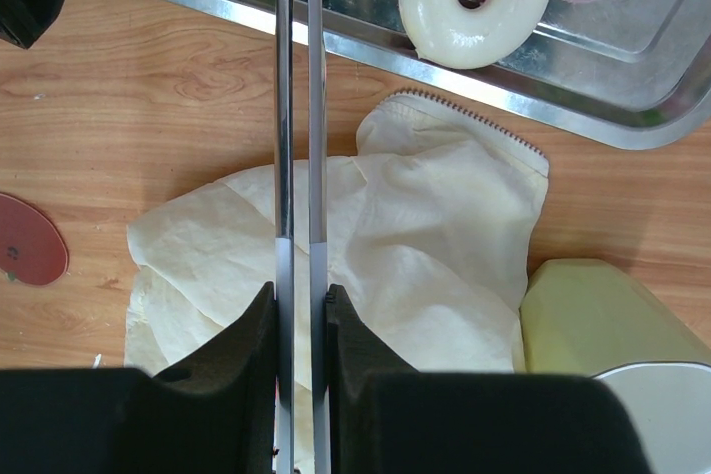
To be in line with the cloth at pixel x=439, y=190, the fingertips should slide 0.07 meters to the right.
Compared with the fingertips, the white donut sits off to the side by 0.07 meters to the right.
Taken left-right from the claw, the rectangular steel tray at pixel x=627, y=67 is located 0.17 meters to the right.
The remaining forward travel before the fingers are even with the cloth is 0.09 meters.
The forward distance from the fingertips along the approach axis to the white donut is 0.13 meters.
